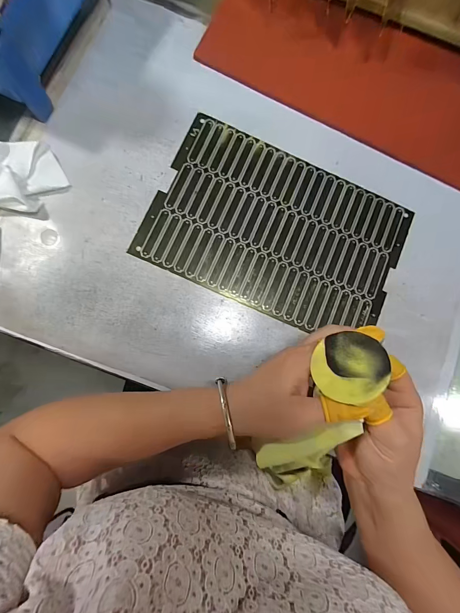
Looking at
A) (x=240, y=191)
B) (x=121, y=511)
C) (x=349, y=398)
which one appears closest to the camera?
(x=121, y=511)

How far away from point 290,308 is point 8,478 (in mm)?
287

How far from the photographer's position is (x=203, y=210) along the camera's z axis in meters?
0.33

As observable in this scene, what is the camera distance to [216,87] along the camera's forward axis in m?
0.35

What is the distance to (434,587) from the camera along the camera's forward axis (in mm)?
227

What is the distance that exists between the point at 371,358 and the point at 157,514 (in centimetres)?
16.7

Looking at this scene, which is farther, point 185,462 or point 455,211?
point 455,211

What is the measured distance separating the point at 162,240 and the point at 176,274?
43 millimetres

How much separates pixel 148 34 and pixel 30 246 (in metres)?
0.30

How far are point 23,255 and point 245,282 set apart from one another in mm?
242

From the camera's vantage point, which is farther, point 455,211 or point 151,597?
point 455,211

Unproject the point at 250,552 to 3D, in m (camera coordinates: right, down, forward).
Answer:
(0.013, 0.155, 0.181)

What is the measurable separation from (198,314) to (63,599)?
0.742 ft

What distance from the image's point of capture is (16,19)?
260 mm

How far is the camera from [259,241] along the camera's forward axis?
0.33m

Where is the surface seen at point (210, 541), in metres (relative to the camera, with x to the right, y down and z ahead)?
(-0.012, 0.140, 0.171)

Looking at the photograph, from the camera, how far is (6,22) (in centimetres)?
25.4

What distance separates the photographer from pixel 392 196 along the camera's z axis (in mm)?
362

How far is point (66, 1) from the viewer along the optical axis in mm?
306

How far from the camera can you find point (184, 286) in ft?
1.04

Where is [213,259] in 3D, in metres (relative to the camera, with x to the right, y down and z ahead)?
(-0.019, -0.053, 0.326)

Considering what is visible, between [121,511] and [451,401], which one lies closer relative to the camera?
[121,511]

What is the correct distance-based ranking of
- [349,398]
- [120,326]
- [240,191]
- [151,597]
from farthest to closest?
[240,191]
[120,326]
[349,398]
[151,597]
